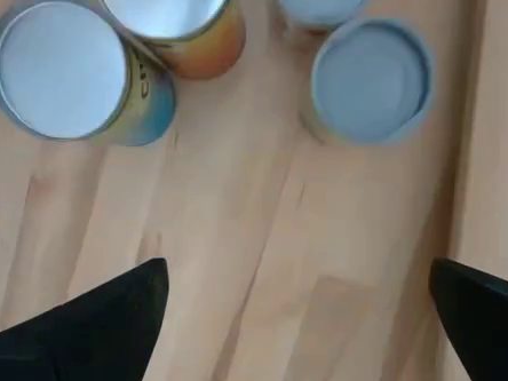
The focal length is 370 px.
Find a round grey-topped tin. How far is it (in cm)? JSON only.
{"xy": [372, 66], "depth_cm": 19.3}
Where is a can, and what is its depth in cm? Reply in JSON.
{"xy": [80, 89], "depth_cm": 17.9}
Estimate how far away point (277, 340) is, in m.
0.296
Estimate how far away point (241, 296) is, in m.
0.291
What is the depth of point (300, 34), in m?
0.233
